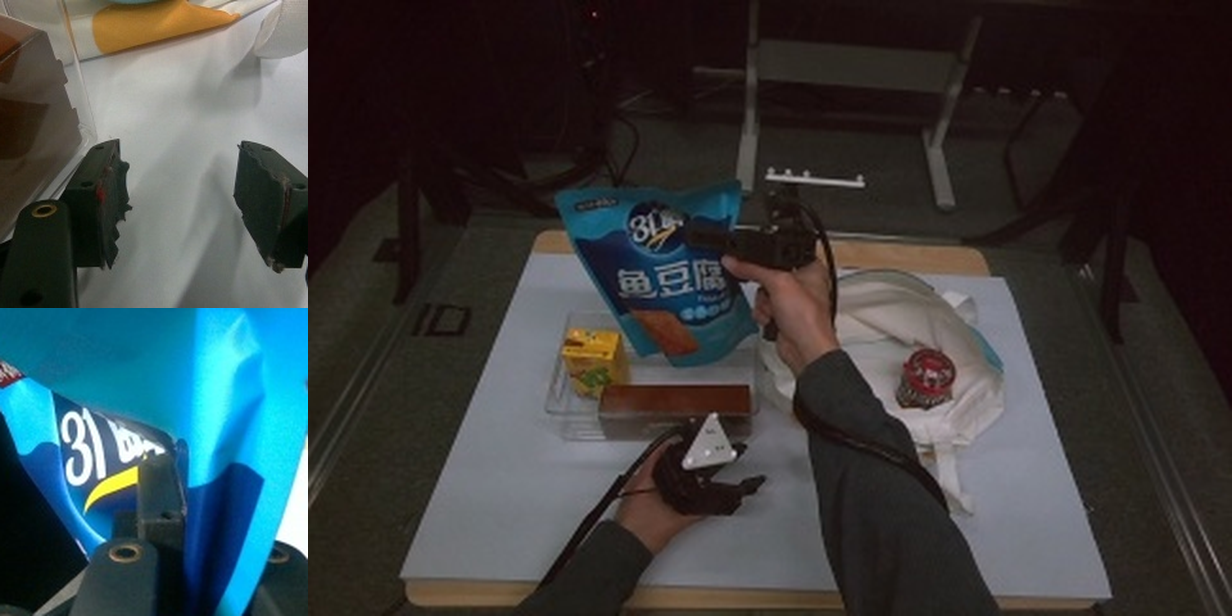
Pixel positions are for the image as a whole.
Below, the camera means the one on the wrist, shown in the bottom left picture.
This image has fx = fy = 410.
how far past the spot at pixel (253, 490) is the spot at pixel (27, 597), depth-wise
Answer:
43 inches.
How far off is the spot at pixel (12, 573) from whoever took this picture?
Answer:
44 inches.
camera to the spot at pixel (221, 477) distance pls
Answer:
3 inches.
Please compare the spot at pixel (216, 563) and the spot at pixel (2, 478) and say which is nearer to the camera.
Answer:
The spot at pixel (216, 563).
